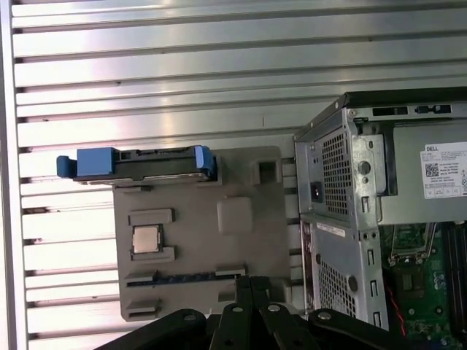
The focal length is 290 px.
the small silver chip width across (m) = 0.03
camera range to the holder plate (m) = 0.23
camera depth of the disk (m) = 0.22
